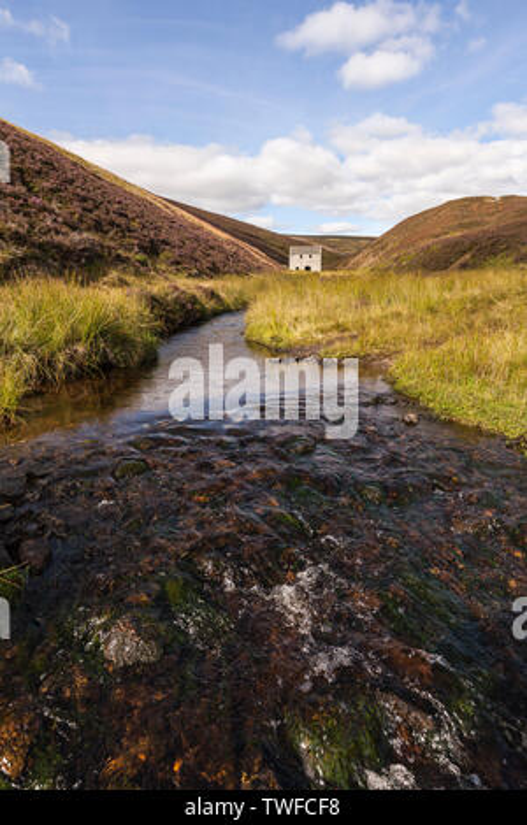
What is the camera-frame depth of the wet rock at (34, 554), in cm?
270.3
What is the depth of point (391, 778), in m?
1.609
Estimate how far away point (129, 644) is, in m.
2.100
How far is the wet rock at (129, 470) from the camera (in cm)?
393.0
